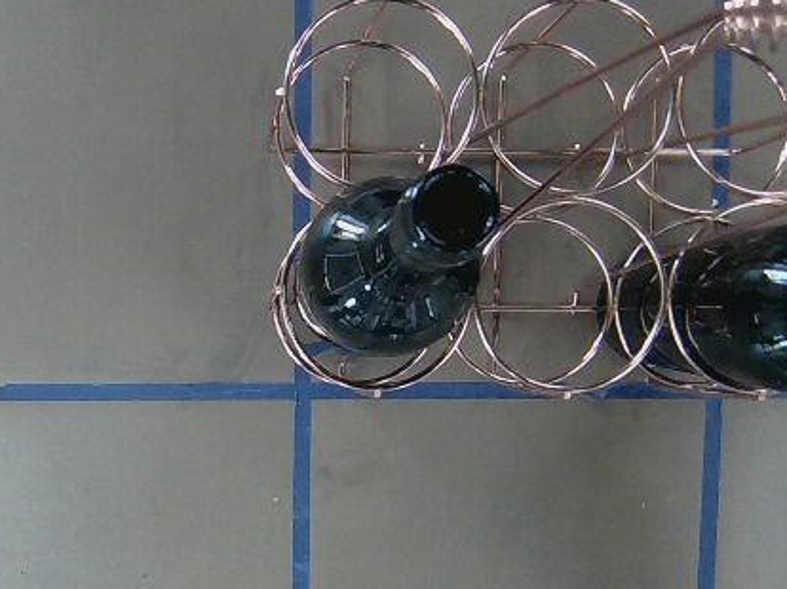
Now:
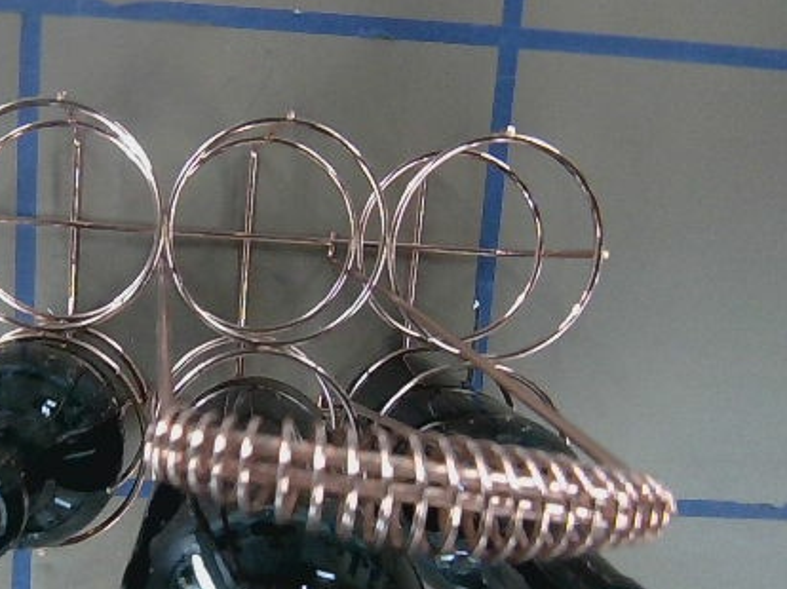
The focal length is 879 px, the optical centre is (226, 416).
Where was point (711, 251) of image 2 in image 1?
out of view
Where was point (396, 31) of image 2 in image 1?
out of view
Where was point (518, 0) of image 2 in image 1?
out of view
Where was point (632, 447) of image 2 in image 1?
out of view
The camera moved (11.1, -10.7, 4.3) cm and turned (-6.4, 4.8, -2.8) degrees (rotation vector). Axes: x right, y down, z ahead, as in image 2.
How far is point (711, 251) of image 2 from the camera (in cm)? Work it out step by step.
Match in image 1: out of view, so can't triangulate
Estimated depth ≈ 46.2 cm
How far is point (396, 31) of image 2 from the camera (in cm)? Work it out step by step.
Match in image 1: out of view, so can't triangulate
Estimated depth ≈ 43.2 cm
